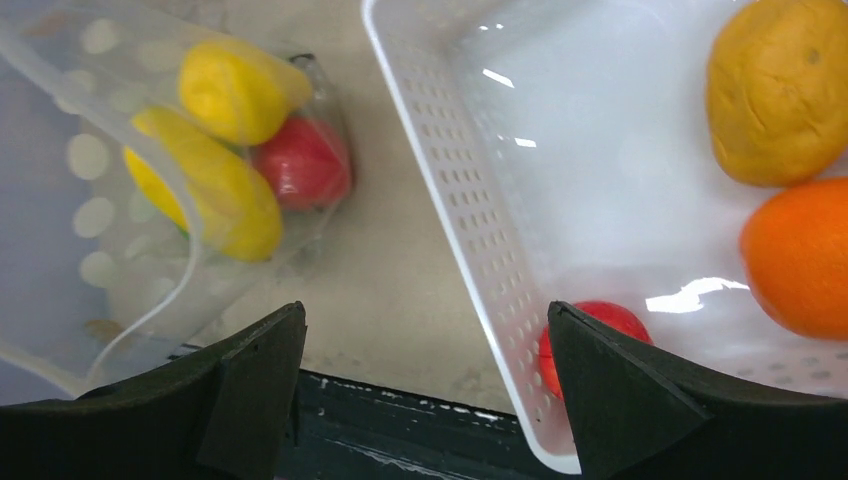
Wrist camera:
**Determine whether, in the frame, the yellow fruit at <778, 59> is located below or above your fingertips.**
above

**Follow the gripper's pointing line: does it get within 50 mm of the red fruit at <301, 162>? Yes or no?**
no

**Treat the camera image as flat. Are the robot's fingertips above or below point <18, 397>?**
above

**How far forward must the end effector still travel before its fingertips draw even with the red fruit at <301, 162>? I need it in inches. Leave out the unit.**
6.7

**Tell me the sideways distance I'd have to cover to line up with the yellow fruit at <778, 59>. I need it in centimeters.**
14.9 to the right

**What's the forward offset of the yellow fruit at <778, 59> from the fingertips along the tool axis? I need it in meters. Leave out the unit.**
0.099

